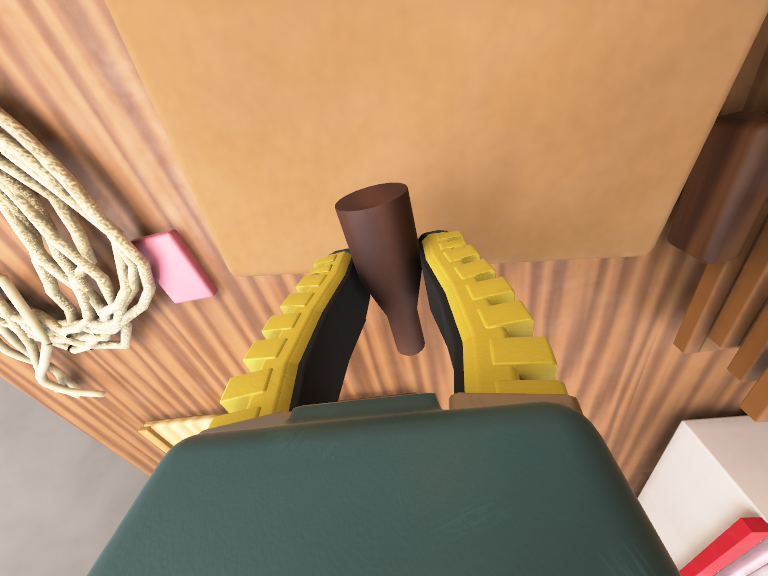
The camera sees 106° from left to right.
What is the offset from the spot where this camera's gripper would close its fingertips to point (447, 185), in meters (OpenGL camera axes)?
(0.034, 0.053, -0.032)

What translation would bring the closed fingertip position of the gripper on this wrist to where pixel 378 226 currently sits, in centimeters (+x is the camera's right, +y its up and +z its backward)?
(-0.6, 1.5, 3.3)

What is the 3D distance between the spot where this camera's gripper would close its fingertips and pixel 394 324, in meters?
0.026

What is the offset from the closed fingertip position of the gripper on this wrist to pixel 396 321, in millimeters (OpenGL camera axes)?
(2, -24, -3)

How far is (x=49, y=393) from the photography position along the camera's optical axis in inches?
28.29

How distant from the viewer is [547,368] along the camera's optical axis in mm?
63

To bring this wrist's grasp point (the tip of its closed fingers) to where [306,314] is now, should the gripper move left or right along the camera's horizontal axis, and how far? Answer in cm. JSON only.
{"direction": "left", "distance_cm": 3.1}

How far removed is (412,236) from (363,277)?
27mm

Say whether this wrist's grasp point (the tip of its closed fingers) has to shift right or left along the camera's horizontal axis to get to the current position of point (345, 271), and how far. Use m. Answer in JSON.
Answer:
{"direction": "left", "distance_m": 0.021}

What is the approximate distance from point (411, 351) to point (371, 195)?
0.082 metres

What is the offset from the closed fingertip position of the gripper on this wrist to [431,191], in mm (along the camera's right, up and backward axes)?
(24, 50, -35)

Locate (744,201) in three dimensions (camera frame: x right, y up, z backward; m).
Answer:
(0.387, 0.093, -0.312)

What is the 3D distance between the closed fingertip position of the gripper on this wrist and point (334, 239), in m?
0.072

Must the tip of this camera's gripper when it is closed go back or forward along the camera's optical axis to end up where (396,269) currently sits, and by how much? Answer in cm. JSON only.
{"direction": "back", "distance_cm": 2.2}

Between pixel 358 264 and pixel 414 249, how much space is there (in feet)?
0.079

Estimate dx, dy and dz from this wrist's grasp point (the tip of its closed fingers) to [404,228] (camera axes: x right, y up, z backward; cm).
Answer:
(0.4, 1.5, 2.8)

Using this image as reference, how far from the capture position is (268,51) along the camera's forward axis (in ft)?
0.462

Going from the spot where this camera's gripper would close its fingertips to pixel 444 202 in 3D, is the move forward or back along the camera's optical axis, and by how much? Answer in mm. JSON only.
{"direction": "forward", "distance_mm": 38}

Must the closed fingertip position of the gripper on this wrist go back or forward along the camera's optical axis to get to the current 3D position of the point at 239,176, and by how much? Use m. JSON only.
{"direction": "forward", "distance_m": 0.035}

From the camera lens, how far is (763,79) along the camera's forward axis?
30.7cm
